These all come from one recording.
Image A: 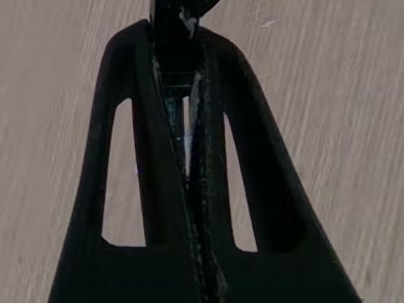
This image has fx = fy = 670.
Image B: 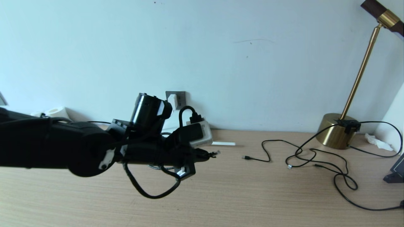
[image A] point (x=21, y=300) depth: 299 millimeters
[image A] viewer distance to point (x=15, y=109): 309 millimeters
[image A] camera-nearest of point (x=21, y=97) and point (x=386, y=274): point (x=386, y=274)
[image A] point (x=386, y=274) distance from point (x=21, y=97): 174 millimeters
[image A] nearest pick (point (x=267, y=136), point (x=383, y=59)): point (x=267, y=136)
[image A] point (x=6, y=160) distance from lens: 309 millimeters
